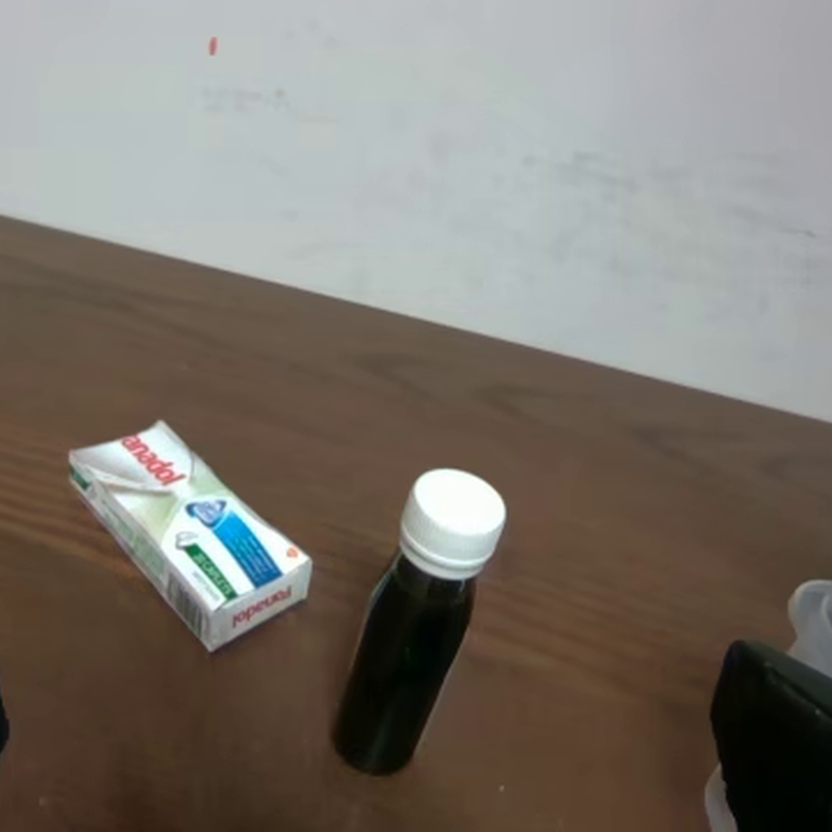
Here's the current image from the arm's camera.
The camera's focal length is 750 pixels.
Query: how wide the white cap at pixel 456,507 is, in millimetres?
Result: 29
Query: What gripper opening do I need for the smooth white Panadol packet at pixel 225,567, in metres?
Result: 0.048
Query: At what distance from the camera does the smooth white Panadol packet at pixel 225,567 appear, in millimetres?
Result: 295
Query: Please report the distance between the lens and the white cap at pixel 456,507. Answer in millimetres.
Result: 222
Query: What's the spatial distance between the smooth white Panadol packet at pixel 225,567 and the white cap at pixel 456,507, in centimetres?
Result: 11.2
